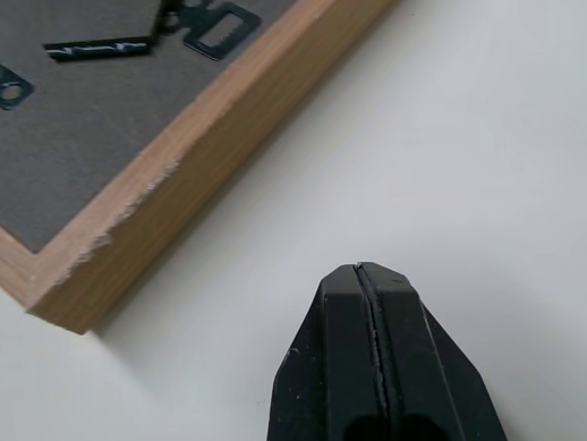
Along the camera's viewing axis, pixel x=126, y=35 is 13.7 centimeters out.
The distance of pixel x=331, y=91 from pixel x=304, y=238 is about 5.3 centimeters.
From where the picture was taken, pixel x=59, y=105 is about 12.7 centimeters away.
